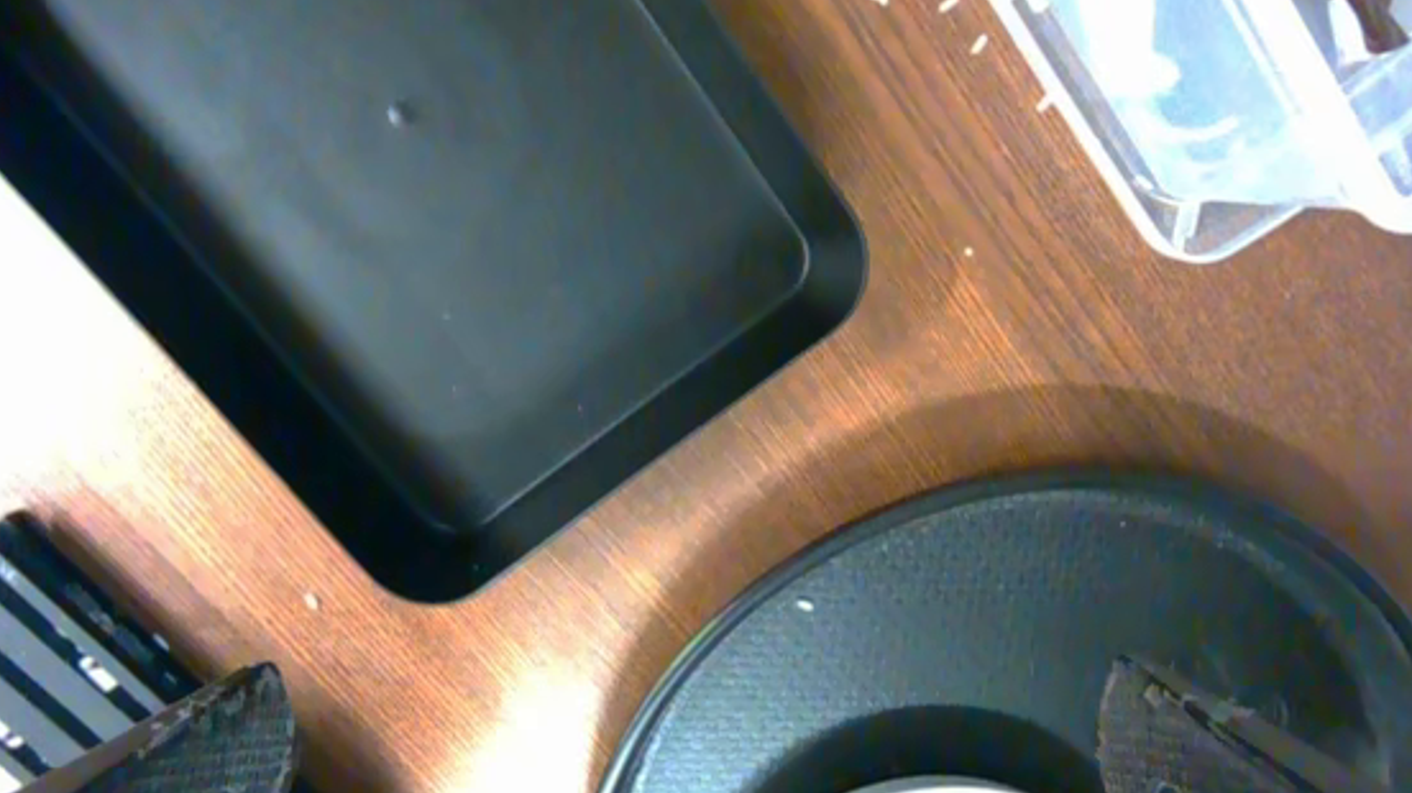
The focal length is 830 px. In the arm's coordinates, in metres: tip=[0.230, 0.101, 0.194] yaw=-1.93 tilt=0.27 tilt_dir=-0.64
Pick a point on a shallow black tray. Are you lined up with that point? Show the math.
Shallow black tray: at (397, 234)
Going straight down, the gripper lands at: (658, 394)
Offset right in the image ≈ -0.088 m
Offset up in the image ≈ 0.056 m
Image right, in the arm's axes = (cos(yaw), sin(yaw)) = (cos(-1.93), sin(-1.93)) = (-0.352, -0.936)
Image up, in the arm's axes = (-sin(yaw), cos(yaw)) = (0.936, -0.352)
Move = offset right × image right + offset up × image up = -0.088 × (-0.352, -0.936) + 0.056 × (0.936, -0.352) = (0.083, 0.063) m
Goal = tip + move = (0.230, 0.101) + (0.083, 0.063) = (0.313, 0.164) m
Distance to move = √(0.083² + 0.063²) = 0.104 m
Lined up (within 0.02 m)? 0.104 ≥ 0.02, so no
